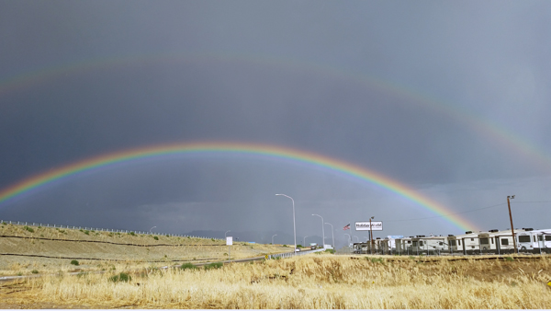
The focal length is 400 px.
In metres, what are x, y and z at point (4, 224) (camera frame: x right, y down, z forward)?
(-52.30, 13.19, 77.50)

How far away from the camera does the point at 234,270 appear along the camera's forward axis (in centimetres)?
3272

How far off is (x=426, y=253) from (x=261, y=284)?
52.9m

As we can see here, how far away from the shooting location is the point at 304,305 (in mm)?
13188

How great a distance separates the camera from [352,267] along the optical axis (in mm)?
38531

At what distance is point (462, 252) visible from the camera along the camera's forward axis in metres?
64.8

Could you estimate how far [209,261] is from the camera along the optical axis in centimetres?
5409

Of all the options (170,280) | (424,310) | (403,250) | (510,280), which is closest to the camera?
(424,310)

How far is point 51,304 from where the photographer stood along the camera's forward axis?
13750 mm

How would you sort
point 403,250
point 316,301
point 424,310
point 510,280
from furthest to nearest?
point 403,250, point 510,280, point 316,301, point 424,310

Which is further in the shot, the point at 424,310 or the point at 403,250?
the point at 403,250

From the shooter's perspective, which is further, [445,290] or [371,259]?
[371,259]

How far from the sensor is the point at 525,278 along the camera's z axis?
2127 centimetres

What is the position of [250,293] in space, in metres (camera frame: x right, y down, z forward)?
(-0.92, 5.01, 14.68)

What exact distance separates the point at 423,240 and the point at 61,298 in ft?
236

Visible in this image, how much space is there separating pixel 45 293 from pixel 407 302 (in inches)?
538

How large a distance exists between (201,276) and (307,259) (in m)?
24.7

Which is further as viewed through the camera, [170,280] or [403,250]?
[403,250]

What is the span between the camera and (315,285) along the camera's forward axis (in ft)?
81.6

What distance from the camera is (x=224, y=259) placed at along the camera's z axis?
201 feet

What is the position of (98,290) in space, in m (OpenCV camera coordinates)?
(-6.93, 5.28, 15.77)

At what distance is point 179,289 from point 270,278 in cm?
1484

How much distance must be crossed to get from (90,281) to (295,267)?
71.2ft
